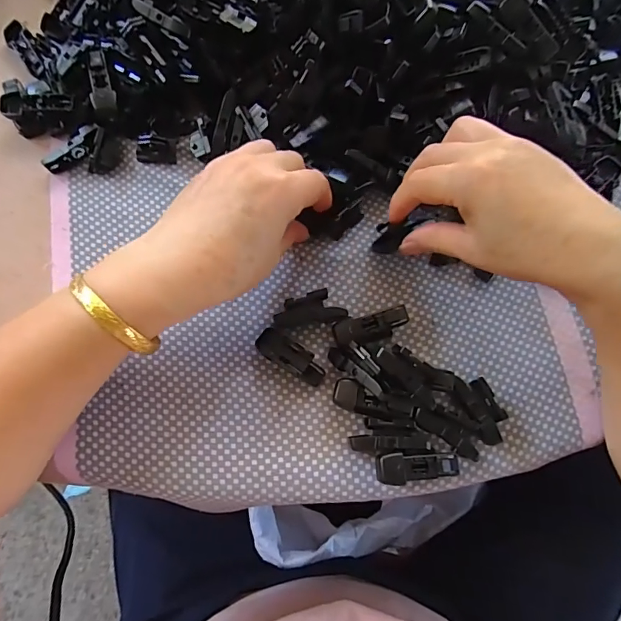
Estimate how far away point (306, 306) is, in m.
0.268
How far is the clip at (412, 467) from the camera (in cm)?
24.5
